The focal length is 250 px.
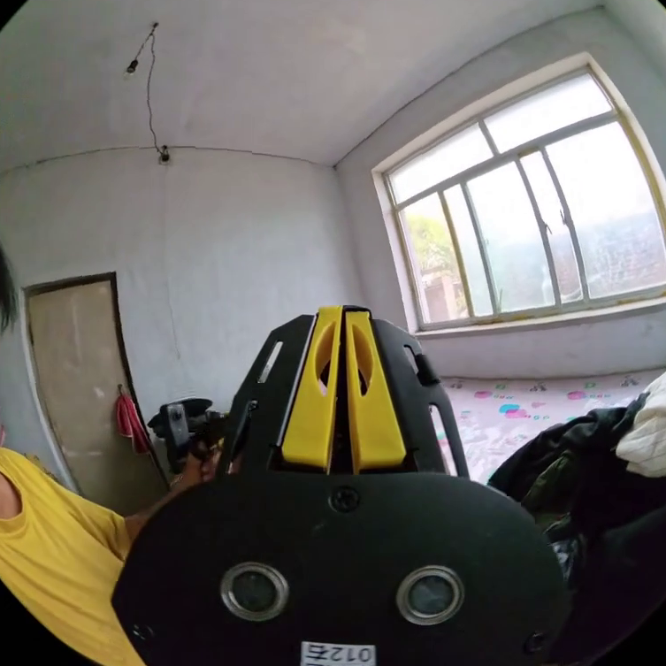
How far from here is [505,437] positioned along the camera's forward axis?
1.026 m

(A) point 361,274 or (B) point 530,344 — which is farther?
(A) point 361,274

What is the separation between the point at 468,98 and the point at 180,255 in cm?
269.9

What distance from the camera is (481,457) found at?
3.140 feet

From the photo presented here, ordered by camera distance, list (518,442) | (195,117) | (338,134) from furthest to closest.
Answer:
(338,134), (195,117), (518,442)

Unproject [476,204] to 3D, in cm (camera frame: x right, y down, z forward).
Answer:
(123.2, -107.1, 172.8)

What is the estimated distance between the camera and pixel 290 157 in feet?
7.548

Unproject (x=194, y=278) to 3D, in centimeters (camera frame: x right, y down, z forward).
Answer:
(-114.0, -42.5, 182.0)

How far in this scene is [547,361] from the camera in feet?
4.598

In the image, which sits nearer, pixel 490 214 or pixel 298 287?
pixel 490 214

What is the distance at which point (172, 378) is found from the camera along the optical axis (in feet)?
5.673

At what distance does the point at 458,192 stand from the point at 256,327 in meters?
2.168

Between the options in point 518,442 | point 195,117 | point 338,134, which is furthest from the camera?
point 338,134

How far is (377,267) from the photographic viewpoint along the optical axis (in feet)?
8.279

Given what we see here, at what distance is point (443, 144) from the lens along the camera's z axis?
174.0 centimetres

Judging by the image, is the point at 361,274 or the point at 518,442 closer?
the point at 518,442

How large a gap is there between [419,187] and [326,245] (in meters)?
1.136

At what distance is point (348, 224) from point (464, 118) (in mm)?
1674

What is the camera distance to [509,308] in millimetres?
1740

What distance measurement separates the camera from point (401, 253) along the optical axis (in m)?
2.394

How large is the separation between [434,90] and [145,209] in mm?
2715

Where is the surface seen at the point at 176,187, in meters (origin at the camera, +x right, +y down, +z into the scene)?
(-1.394, -1.228, 1.690)

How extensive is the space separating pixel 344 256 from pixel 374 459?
8.927 feet
